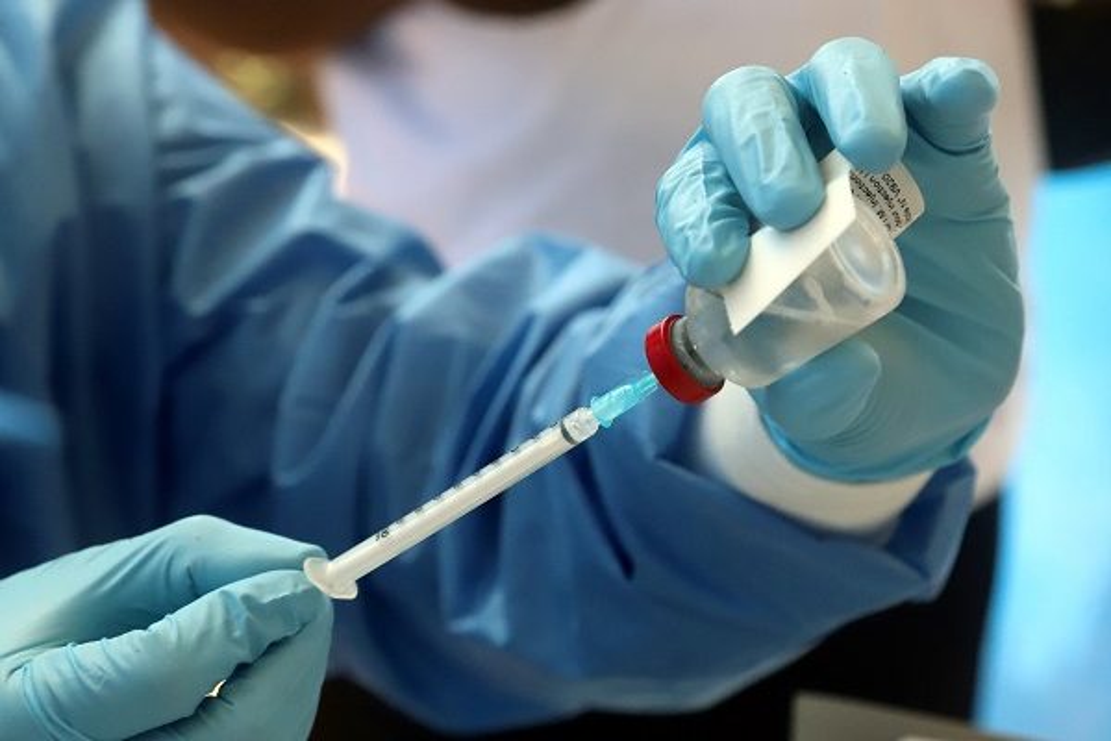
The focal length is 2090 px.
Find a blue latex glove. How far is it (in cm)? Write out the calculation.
Pixel: (943, 251)
Endpoints: (802, 69), (939, 465)
Apparent span = √((939 - 802)² + (465 - 69)²) = 419 px
Actual span ≈ 10.1 cm
Depth = focal length · actual span / apparent span = 2090 · 10.1 / 419 = 50.4 cm
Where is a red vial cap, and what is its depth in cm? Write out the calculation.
Pixel: (673, 365)
Endpoints: (650, 328), (697, 402)
Apparent span = √((697 - 650)² + (402 - 328)²) = 88 px
Actual span ≈ 2.1 cm
Depth = focal length · actual span / apparent span = 2090 · 2.1 / 88 = 49.9 cm
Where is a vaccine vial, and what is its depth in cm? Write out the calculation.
Pixel: (793, 289)
Endpoints: (667, 389), (919, 193)
Apparent span = √((919 - 667)² + (389 - 193)²) = 319 px
Actual span ≈ 7.2 cm
Depth = focal length · actual span / apparent span = 2090 · 7.2 / 319 = 47.2 cm
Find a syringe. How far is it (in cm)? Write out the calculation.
Pixel: (474, 491)
Endpoints: (315, 584), (652, 380)
Apparent span = √((652 - 315)² + (584 - 380)²) = 394 px
Actual span ≈ 9.4 cm
Depth = focal length · actual span / apparent span = 2090 · 9.4 / 394 = 49.9 cm
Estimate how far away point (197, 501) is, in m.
0.674
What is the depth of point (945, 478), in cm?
58.3
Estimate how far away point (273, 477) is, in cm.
66.0
